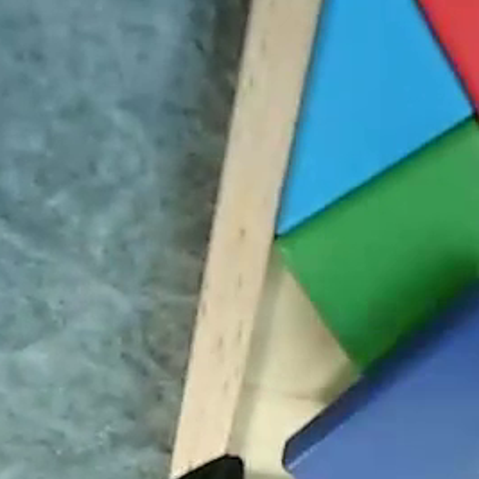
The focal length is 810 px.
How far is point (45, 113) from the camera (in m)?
0.125
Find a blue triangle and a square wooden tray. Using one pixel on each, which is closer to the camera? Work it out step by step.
Blue triangle: pixel (383, 87), depth ≈ 11.6 cm
Square wooden tray: pixel (268, 366), depth ≈ 14.2 cm
Compare the depths: 11.6 < 14.2
Closer: blue triangle
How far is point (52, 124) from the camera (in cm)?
12.5
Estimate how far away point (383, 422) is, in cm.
12.2
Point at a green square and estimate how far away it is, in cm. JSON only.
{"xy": [386, 253], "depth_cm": 12.5}
